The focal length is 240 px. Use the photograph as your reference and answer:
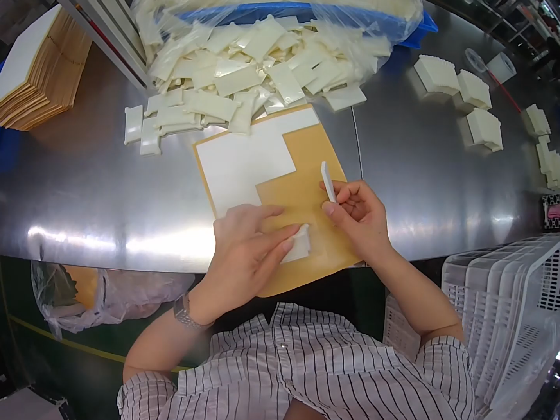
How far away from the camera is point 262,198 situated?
37.2 cm

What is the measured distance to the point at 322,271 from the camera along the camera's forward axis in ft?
1.20

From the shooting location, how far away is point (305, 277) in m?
0.37

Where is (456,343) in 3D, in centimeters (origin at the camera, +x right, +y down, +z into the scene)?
(27.0, 19.3, 24.6)

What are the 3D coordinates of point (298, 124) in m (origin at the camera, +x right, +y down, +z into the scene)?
(0.032, -0.141, 0.382)

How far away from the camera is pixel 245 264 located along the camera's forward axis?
273 mm

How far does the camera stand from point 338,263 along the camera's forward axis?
367 mm

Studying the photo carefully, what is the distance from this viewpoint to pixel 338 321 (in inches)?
17.84

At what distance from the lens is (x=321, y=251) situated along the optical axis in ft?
1.21

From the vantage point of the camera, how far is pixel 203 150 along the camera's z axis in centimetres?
36.9

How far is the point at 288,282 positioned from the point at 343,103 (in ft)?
1.05

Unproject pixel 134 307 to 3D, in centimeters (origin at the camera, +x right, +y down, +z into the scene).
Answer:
(-58.8, 40.3, 79.8)

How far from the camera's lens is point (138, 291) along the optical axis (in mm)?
663
